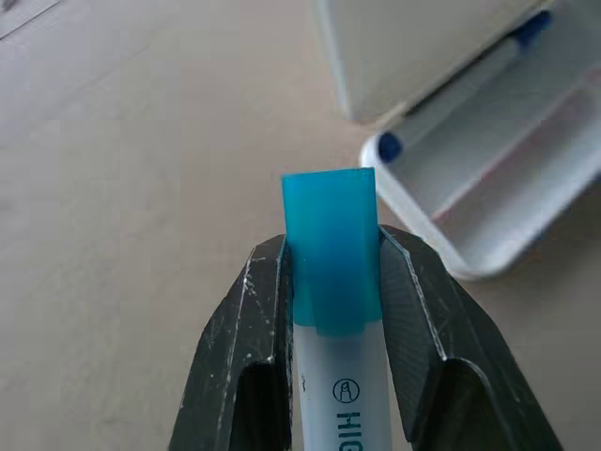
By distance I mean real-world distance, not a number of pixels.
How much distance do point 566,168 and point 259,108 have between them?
15.8cm

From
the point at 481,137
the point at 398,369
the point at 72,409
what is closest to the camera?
the point at 398,369

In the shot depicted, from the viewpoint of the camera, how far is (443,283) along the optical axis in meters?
0.071

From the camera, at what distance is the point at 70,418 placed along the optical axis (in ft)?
0.460

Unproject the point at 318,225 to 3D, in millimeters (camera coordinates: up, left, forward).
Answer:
(0, -4, 94)

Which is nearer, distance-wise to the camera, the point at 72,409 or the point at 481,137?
the point at 72,409

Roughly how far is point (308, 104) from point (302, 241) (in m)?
0.097

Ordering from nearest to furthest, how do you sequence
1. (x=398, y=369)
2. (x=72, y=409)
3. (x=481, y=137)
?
(x=398, y=369) → (x=72, y=409) → (x=481, y=137)

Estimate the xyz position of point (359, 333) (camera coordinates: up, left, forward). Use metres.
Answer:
(-0.028, -0.015, 0.096)

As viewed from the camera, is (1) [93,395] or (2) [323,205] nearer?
(2) [323,205]

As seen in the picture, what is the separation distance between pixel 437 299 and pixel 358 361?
0.037m

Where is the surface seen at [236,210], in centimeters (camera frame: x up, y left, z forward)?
(0.7, 2.8, 16.3)

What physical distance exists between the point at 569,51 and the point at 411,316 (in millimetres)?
214

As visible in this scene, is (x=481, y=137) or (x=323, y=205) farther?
(x=481, y=137)

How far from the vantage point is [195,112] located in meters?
0.167

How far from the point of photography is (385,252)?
0.306 ft

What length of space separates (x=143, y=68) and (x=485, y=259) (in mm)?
179

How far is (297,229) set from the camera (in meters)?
0.096

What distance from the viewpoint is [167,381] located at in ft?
0.485

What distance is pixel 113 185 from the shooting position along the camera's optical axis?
158 mm

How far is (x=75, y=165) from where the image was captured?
0.514ft

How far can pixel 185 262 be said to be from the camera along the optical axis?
0.157m

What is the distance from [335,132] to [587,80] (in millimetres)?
148
